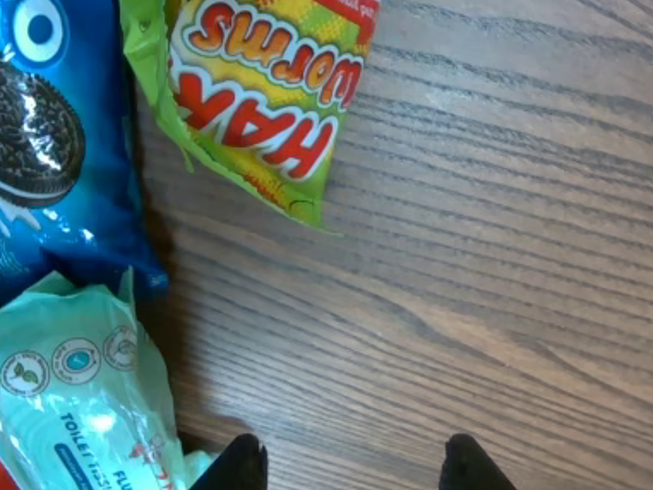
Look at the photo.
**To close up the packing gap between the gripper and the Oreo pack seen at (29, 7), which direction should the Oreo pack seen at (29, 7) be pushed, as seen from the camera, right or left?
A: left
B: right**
B

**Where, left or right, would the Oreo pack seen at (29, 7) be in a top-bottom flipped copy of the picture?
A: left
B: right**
A

